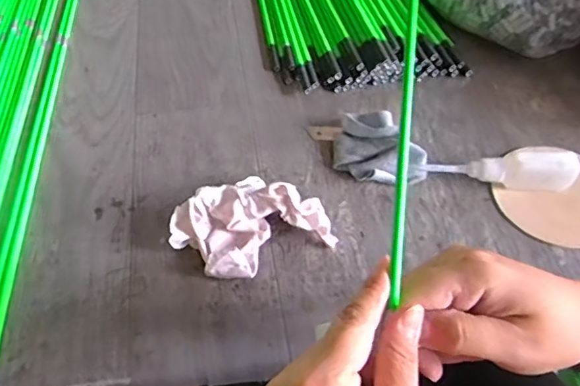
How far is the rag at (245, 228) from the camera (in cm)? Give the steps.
Endpoints: (175, 249), (317, 197)
Physical size ≈ 12.8 cm
Size in pixels = √((317 - 175)² + (249 - 197)²) = 151 px
Focal length ≈ 500 px
Distance = focal length · physical size / size in pixels = 500 · 12.8 / 151 = 42.4 cm
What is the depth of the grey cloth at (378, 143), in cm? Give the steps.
Endpoints: (332, 153), (426, 153)
Physical size ≈ 8.9 cm
Size in pixels = 426 - 332 = 94 px
Distance = focal length · physical size / size in pixels = 500 · 8.9 / 94 = 47.3 cm
